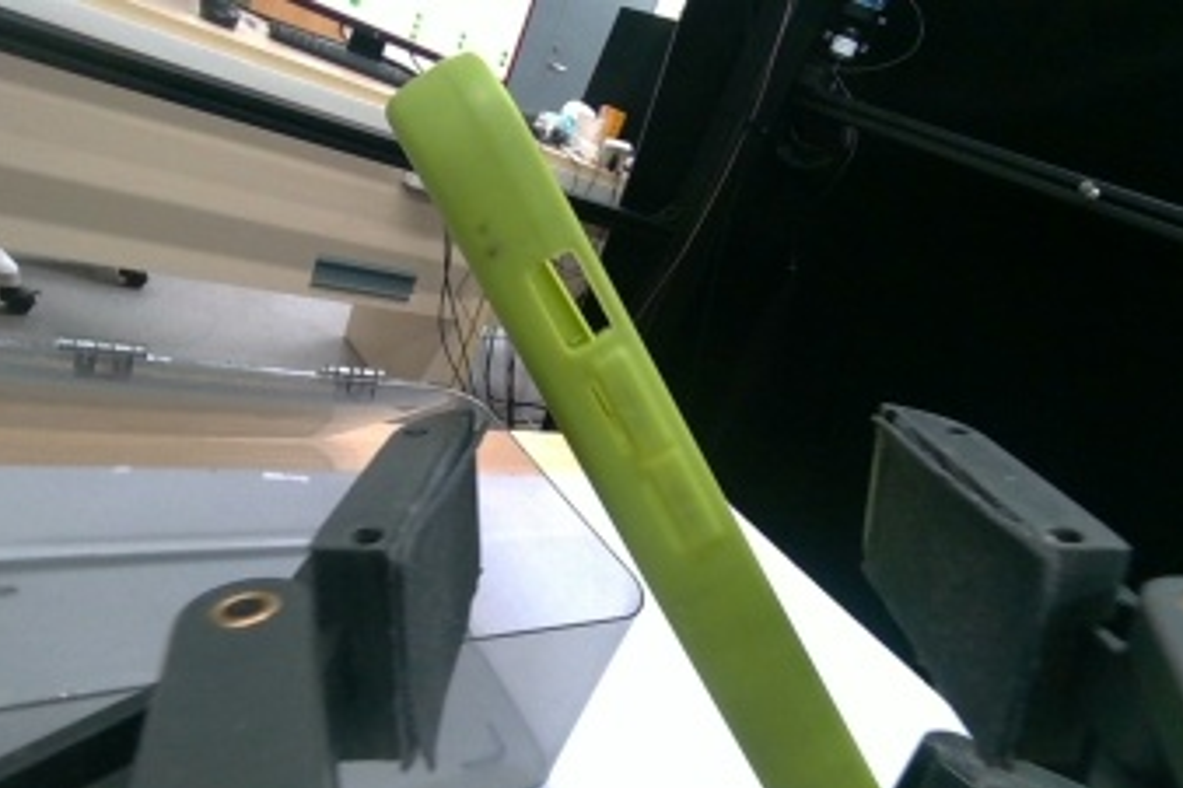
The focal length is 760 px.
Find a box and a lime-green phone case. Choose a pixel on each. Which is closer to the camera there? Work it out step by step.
Box: at (92, 478), depth ≈ 31.7 cm
Lime-green phone case: at (456, 124), depth ≈ 9.0 cm
Comparison: 9.0 < 31.7
Answer: lime-green phone case
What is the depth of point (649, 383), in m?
0.094
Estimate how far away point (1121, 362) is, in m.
1.096
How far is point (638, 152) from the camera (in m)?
1.468
